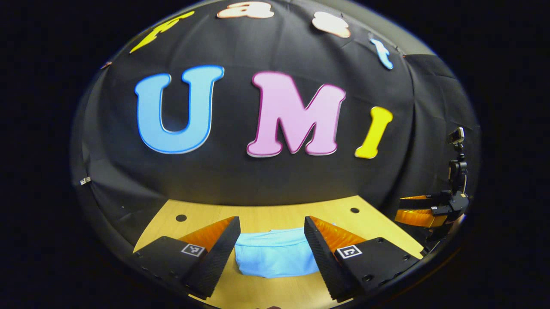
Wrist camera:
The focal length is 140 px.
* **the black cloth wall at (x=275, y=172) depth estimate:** 509 millimetres
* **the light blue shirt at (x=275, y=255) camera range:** 359 millimetres
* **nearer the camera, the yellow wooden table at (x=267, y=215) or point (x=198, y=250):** point (x=198, y=250)
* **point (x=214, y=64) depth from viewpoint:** 295 millimetres
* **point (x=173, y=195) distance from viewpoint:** 472 millimetres
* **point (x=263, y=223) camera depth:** 534 millimetres
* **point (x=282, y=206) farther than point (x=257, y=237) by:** 212 millimetres
